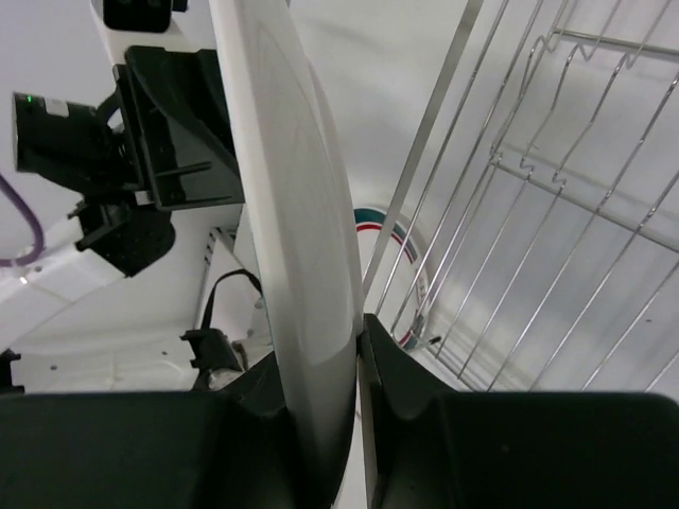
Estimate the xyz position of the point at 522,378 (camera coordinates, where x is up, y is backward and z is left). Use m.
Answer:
(-0.108, -0.378, -0.160)

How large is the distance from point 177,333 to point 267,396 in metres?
1.038

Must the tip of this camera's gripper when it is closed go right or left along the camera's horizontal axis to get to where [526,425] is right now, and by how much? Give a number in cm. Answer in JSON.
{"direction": "right", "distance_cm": 1.7}

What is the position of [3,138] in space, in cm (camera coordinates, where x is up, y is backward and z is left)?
(17.6, -59.9, 49.9)

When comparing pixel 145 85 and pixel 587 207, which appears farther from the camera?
pixel 587 207

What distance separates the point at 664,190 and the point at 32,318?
20.71 inches

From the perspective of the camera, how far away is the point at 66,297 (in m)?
0.376

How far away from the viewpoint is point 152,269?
34.69 inches

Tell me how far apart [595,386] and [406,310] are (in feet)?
0.651

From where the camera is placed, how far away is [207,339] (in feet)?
1.928

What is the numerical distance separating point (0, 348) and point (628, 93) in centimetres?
56.8

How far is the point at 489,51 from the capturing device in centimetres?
38.4

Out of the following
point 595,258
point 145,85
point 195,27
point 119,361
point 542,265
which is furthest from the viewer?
point 195,27

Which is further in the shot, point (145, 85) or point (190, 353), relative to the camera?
point (190, 353)

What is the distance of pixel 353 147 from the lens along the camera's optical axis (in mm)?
532

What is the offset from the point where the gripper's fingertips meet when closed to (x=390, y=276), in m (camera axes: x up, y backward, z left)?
(0.003, -0.330, -0.053)

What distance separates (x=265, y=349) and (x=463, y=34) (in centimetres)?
49.3

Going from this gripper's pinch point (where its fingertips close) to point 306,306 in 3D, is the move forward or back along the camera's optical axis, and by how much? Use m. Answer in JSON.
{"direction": "back", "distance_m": 0.067}

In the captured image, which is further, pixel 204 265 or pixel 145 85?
pixel 204 265

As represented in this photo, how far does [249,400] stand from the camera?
72mm

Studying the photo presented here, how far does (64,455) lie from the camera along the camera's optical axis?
1.21 inches

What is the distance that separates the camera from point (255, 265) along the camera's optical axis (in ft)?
2.446

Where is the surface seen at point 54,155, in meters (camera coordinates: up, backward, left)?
(0.075, -0.296, 0.210)

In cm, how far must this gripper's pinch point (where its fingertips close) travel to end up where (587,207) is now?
26.9

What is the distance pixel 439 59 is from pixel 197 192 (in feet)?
0.974

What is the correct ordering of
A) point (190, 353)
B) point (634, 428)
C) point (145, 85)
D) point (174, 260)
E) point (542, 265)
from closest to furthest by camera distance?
point (634, 428) → point (145, 85) → point (542, 265) → point (190, 353) → point (174, 260)

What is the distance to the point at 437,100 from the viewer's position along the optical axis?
1.365 ft
